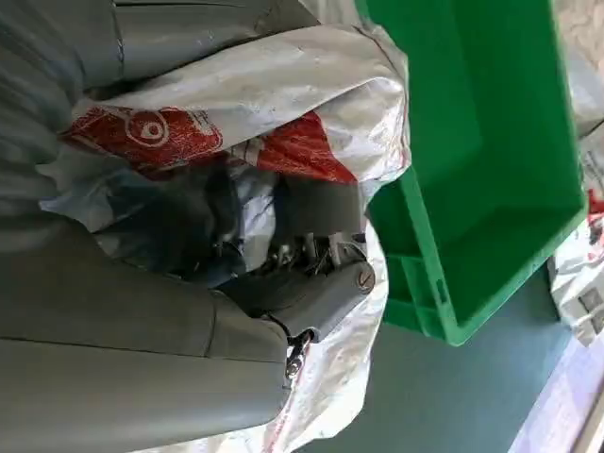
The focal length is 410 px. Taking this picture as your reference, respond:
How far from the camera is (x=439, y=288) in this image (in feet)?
0.965

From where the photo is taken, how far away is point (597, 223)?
1.571ft

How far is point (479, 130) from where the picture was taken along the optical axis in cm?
43.2

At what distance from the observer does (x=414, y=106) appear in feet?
1.240

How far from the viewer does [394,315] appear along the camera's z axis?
13.45 inches

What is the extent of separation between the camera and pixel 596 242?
494mm

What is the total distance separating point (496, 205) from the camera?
45.7 centimetres
